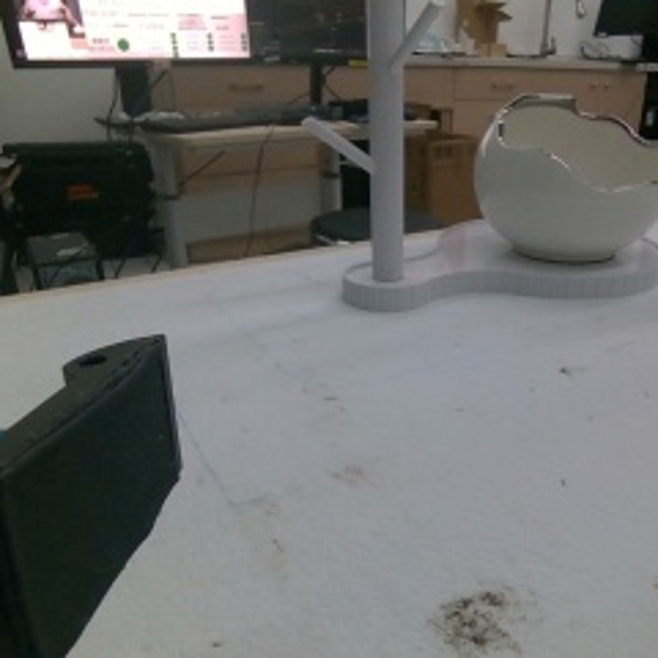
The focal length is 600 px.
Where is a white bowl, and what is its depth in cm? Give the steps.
Position in the image: (577, 179)
Opposite edges: (484, 143), (651, 226)
Apparent size = √((651 - 484)² + (226 - 143)²) = 186 px
Actual size ≈ 12.3 cm
Distance from the camera = focal length · actual size / apparent size = 600 · 12.3 / 186 = 39.7 cm
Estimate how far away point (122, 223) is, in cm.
254.5
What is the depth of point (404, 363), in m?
0.298
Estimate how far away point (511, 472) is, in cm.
21.8
